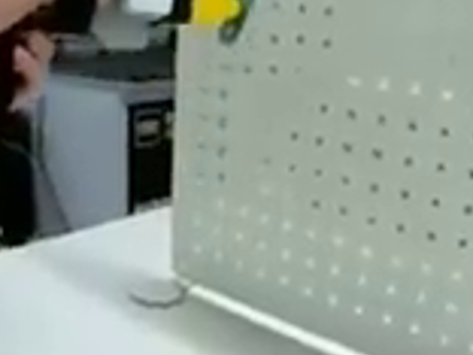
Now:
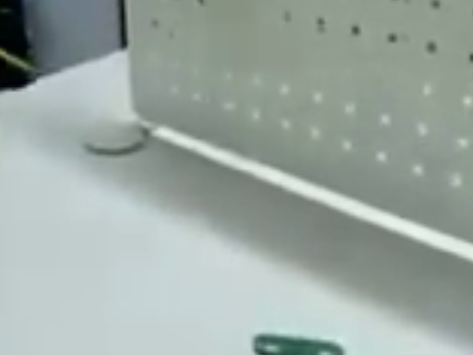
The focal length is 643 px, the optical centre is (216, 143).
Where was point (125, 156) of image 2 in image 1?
[166, 309]
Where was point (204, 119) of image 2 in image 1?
[237, 283]
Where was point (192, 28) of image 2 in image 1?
[233, 205]
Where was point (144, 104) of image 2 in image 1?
[182, 265]
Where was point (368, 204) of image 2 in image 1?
out of view
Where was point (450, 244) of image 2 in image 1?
out of view
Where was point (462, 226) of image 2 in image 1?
out of view
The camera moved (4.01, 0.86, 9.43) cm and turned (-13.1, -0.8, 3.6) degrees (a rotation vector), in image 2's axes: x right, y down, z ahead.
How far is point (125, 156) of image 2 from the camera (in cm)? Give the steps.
In image 1: (166, 309)
Lens distortion: too large to triangulate
Depth by eye ~ 51.9 cm
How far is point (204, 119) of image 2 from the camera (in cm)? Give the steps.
In image 1: (237, 283)
Lens distortion: small
Without the rotation = (237, 283) rotated by (13.1, 0.8, -3.6) degrees = (249, 132)
Shift in x = 249 - 204 = 45 px
Pixels from centre = 249 - 216 = 33 px
Depth = (focal length * move right - pixels from centre * move ahead) / shift = (643 * 4.01 - 33 * 9.43) / 45 = (2578.43 - 311.19) / 45 = 2267.24 / 45 = 50.4 cm
